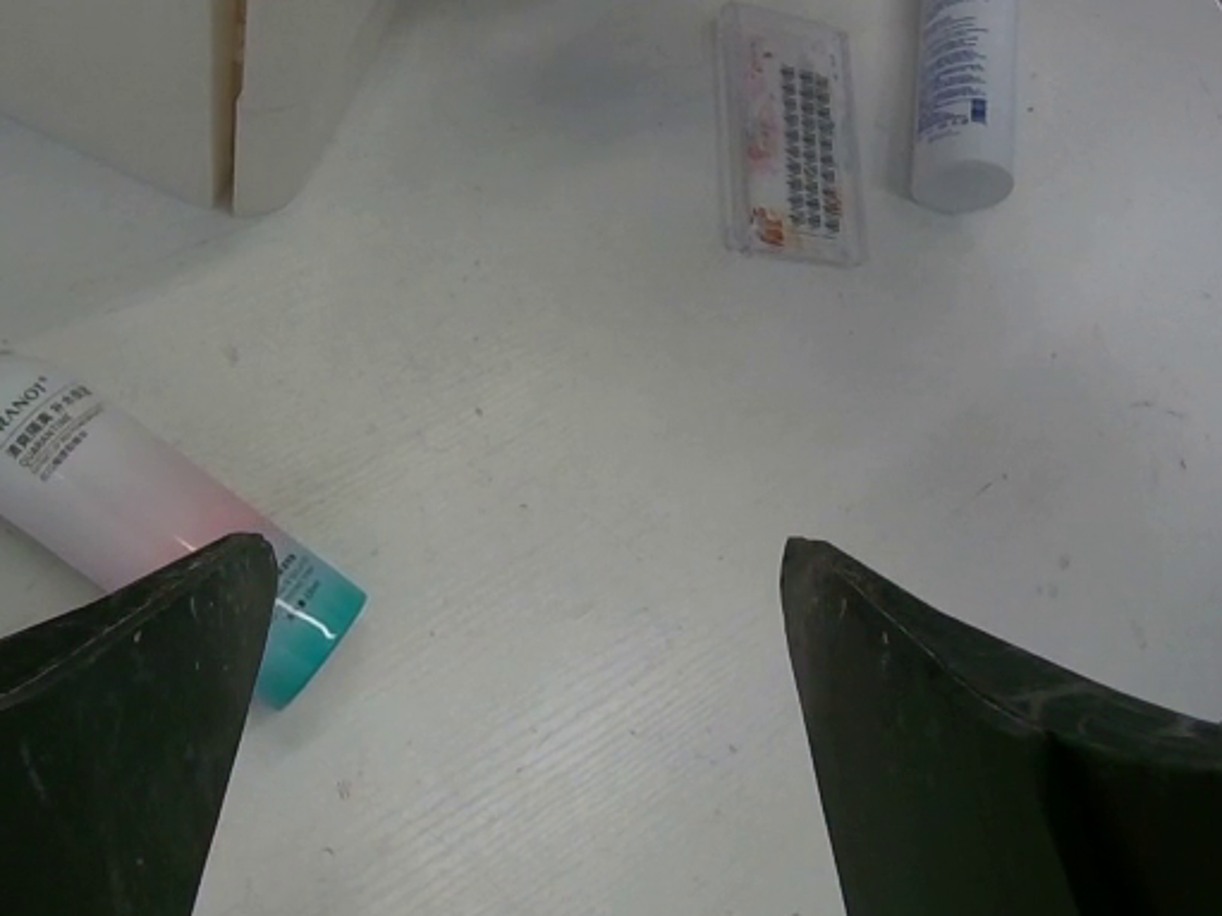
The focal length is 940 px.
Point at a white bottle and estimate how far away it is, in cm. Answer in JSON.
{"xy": [964, 63], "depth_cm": 42.1}
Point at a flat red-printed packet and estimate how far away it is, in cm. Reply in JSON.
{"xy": [790, 132], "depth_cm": 42.6}
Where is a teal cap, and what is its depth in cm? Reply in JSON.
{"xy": [304, 637], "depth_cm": 27.1}
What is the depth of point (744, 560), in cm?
37.3
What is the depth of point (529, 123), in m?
0.382
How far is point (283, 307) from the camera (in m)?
0.333
